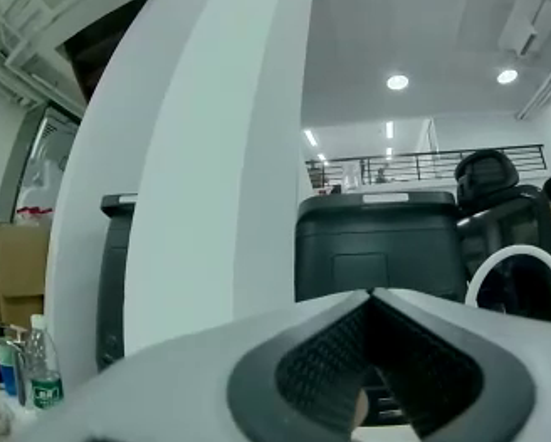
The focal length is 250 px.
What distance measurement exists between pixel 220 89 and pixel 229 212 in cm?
22.8

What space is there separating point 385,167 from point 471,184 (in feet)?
19.277

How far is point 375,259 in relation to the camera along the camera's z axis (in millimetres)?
686

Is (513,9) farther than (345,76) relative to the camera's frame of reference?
No

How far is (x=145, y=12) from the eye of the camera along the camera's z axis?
119.9 cm

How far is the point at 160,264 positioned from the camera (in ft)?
1.308

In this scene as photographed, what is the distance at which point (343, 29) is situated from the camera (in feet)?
14.784

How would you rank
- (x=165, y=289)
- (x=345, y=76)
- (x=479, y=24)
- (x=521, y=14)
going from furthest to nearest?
(x=345, y=76) > (x=479, y=24) > (x=521, y=14) > (x=165, y=289)

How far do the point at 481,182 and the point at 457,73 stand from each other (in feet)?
21.468

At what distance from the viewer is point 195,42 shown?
0.497 m

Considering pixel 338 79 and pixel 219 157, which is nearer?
pixel 219 157

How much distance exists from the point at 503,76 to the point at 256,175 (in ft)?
24.677

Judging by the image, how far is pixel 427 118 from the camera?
19.867 feet

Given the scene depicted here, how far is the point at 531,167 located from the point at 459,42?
4.133m

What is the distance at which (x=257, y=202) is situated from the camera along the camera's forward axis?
0.421 meters

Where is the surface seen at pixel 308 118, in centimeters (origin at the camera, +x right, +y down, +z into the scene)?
(86.2, -301.6, 713.6)

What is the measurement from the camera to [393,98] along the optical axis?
591.5 centimetres

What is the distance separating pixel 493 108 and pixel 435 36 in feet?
10.709

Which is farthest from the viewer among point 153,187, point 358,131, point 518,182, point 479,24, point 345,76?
point 358,131

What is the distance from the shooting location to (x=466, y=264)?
704mm

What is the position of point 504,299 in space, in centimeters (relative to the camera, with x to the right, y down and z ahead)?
(74.2, 31.9, 63.9)

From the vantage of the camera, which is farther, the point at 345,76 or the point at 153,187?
the point at 345,76

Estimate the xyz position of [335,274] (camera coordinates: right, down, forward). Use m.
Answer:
(0.162, 0.157, 0.719)
